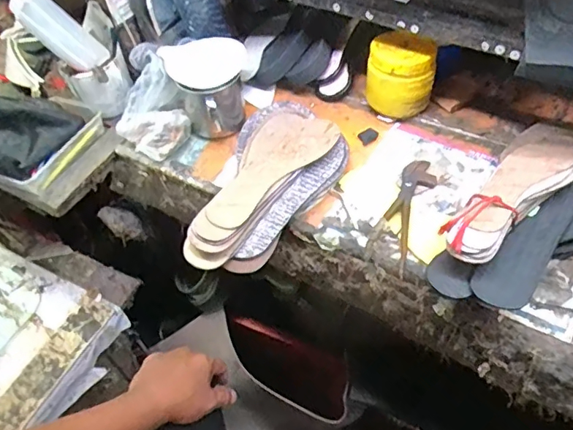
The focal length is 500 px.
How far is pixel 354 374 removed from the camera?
100.6 cm

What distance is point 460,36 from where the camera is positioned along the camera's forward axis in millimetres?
609

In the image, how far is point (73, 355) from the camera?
0.72 metres

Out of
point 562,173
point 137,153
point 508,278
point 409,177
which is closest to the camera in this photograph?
point 508,278

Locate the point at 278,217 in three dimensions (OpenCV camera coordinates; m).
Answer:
(-0.010, 0.003, 0.624)

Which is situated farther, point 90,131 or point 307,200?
point 90,131

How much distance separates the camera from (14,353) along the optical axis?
72.6cm

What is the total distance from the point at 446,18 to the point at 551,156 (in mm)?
214

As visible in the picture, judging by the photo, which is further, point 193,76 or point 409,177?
point 193,76

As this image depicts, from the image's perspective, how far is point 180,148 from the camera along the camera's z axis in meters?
0.74

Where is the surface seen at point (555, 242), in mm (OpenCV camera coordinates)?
(294, 30, 545)

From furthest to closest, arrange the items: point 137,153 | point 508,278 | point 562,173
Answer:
point 137,153 → point 562,173 → point 508,278

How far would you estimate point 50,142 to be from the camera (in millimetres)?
737

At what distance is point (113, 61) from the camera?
758 millimetres

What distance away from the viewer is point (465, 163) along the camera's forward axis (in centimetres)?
68.1

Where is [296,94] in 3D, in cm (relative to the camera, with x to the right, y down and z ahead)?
(1.6, -19.1, 79.5)

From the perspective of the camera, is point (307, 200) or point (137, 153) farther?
point (137, 153)

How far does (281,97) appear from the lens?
2.602 feet

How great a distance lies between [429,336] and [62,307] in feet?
1.75

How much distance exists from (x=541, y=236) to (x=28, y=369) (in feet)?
2.26

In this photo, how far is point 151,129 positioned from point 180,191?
9.7 centimetres

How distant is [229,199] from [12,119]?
36.2 cm

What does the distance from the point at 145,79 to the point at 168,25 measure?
4.74 inches
